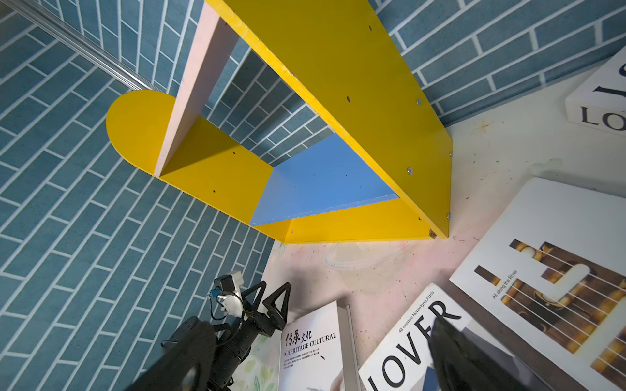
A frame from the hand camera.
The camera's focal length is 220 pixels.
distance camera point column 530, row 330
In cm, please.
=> 23.8 cm.
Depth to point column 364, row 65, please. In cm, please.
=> 27.2 cm.
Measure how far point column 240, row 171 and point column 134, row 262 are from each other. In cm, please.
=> 36.3 cm.
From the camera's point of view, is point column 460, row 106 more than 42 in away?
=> No.
